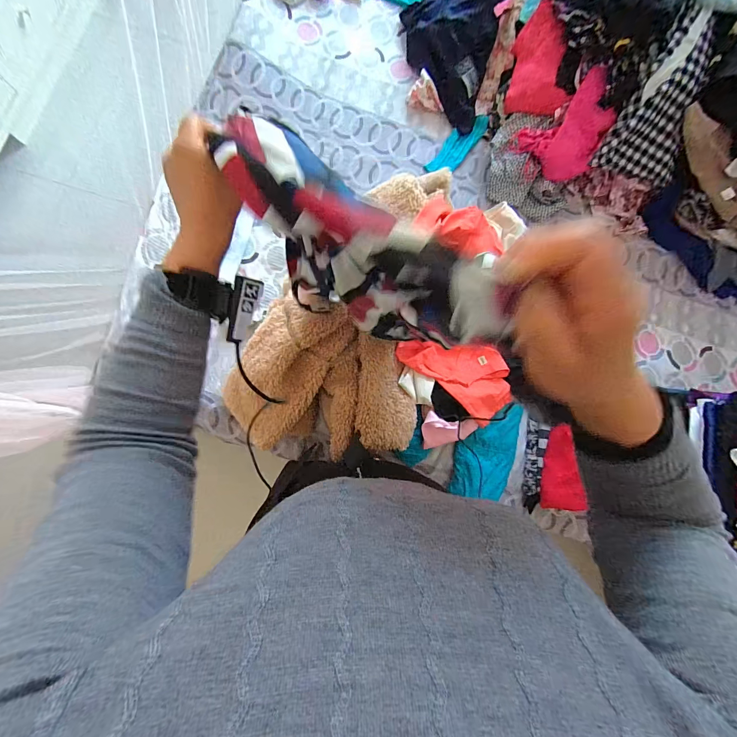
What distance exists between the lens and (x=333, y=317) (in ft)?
2.376

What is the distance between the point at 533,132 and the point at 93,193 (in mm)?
1918

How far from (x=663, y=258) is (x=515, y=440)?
704 millimetres

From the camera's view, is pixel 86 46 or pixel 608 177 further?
pixel 86 46

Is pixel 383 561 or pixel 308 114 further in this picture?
pixel 308 114

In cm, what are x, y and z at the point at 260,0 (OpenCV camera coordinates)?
(-30.6, -104.4, 96.7)

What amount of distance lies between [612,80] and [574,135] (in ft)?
0.403

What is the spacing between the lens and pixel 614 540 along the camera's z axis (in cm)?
29.3

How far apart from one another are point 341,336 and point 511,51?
0.939 m

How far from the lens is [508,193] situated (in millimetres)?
972

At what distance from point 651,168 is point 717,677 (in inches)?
45.72

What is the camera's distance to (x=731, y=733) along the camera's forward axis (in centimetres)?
15.9

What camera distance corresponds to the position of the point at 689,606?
8.72 inches

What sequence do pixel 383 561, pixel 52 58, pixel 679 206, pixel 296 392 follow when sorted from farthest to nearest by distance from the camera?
pixel 52 58 → pixel 679 206 → pixel 296 392 → pixel 383 561

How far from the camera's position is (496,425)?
0.850 m

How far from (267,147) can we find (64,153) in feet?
6.239

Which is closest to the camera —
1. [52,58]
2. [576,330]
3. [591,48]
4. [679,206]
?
[576,330]

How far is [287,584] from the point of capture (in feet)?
0.588

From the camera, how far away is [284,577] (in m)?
0.182

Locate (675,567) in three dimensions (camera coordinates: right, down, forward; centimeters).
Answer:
(22.6, 14.7, 25.2)

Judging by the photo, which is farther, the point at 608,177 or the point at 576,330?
the point at 608,177

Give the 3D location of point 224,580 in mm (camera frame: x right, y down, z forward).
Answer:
(-76, 113, 181)

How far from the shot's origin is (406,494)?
251 millimetres
